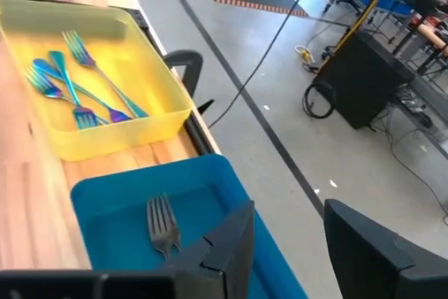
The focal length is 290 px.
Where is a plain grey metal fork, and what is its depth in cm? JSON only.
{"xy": [163, 224], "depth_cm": 36.0}
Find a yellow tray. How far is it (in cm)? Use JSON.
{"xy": [31, 21], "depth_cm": 43.7}
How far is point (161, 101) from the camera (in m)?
0.490
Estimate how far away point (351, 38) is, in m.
2.076
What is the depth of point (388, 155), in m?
2.380
